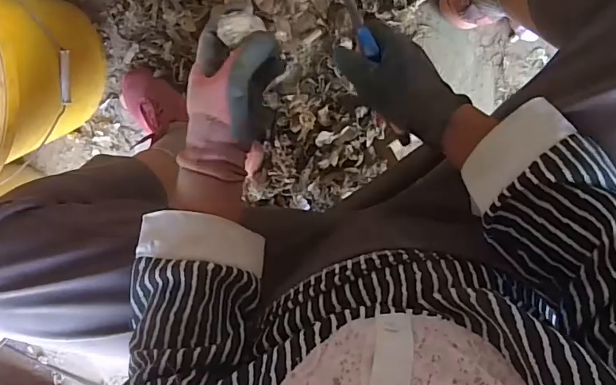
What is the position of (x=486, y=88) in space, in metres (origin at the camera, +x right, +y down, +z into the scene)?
(0.279, -0.152, 0.705)

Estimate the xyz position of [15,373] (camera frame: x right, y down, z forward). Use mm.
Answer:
(-714, 486, 1016)

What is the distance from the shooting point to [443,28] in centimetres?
67.8

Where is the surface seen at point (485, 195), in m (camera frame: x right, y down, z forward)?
(0.144, 0.005, 0.376)

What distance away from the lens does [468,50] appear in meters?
0.687

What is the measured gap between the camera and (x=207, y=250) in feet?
1.351

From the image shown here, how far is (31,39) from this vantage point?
516mm

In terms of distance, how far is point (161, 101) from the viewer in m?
0.684

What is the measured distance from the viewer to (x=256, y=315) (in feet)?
1.421

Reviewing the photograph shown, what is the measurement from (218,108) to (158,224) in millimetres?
117

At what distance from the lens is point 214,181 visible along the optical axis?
432 mm

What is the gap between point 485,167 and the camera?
1.235 feet

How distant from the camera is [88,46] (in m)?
0.701
